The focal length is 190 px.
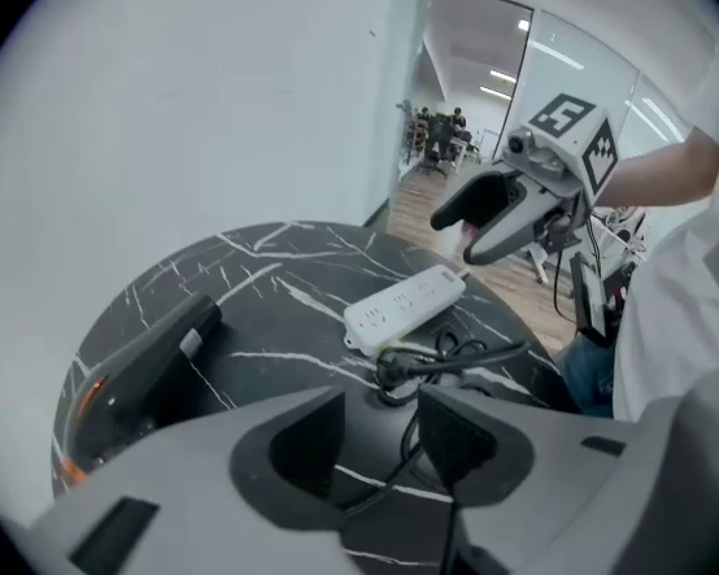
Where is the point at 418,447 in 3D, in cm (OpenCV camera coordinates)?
(5.3, 14.9, 14.5)

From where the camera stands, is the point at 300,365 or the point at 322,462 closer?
the point at 322,462

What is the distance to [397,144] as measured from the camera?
1.602 metres

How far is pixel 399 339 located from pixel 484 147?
465.5cm

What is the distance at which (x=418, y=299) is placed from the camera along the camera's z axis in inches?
9.22

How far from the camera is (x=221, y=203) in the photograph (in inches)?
17.94

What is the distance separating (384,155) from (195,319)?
1791 millimetres

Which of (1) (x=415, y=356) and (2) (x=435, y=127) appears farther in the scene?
(2) (x=435, y=127)

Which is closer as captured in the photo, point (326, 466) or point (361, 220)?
point (326, 466)

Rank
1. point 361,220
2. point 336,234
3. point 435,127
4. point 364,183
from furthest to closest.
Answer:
point 435,127 > point 361,220 > point 364,183 > point 336,234

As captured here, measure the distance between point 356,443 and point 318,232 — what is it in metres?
0.348

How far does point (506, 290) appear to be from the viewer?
4.421ft

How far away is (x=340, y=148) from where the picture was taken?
35.15 inches

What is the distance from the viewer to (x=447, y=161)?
125.91 inches

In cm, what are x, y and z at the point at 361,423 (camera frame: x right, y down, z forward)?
(0.0, 13.0, 16.3)

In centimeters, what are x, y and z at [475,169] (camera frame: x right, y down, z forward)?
(13.1, -13.8, 18.3)

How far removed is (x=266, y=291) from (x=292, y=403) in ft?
0.766

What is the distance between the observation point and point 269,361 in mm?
200

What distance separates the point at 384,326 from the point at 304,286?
0.136 metres

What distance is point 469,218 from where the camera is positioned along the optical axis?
0.657 ft

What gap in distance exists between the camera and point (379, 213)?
1921 millimetres

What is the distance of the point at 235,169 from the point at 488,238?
0.621 m

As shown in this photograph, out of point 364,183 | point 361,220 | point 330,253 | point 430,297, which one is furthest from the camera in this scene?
point 361,220
